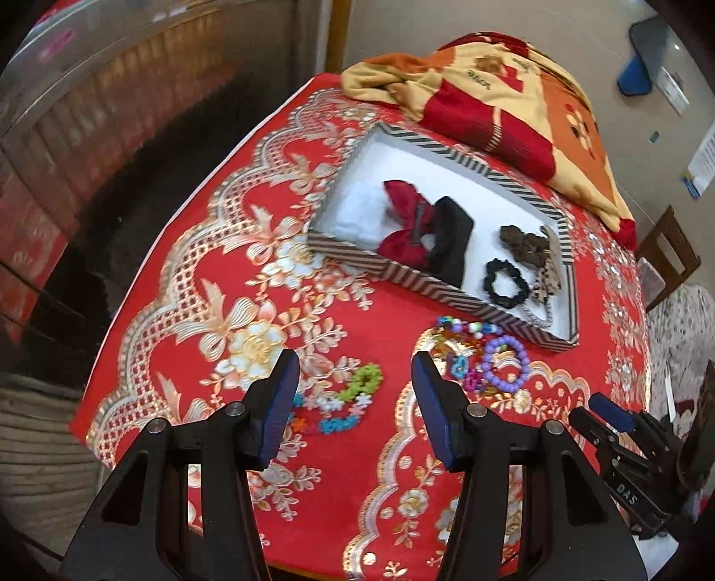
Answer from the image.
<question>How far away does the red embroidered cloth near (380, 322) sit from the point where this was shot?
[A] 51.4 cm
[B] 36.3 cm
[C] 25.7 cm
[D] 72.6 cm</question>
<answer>[C] 25.7 cm</answer>
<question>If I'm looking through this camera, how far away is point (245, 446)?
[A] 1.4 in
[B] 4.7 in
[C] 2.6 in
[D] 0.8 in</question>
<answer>[C] 2.6 in</answer>
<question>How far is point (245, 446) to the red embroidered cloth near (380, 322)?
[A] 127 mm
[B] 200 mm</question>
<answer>[B] 200 mm</answer>
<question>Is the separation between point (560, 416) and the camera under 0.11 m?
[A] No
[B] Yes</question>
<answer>[A] No</answer>
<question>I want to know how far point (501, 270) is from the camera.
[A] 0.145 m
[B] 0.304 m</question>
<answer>[B] 0.304 m</answer>
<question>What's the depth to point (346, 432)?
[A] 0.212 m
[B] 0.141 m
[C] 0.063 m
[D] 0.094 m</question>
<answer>[A] 0.212 m</answer>
